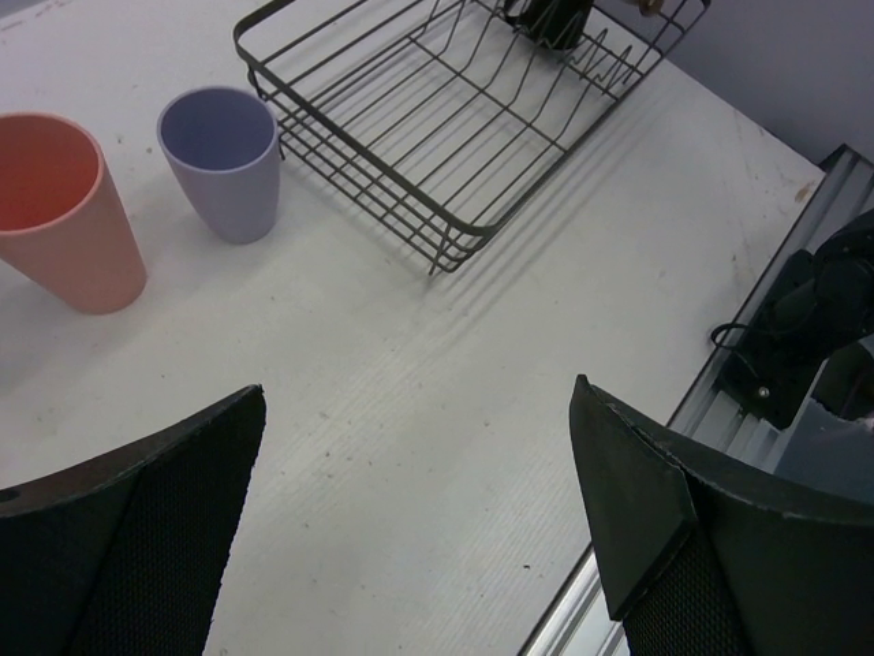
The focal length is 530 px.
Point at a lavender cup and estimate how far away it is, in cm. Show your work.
Location: (216, 130)
Opposite edges: (196, 89), (267, 232)
Span in pixels = √((267 - 196)² + (232 - 89)²) = 160 px
Physical span ≈ 11.5 cm
Distance = focal length × physical span / span in pixels = 530 × 11.5 / 160 = 38.1 cm
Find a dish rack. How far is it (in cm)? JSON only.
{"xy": [429, 108], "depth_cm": 53.7}
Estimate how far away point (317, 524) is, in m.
0.366
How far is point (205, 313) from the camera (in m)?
0.411
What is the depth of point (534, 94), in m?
0.573
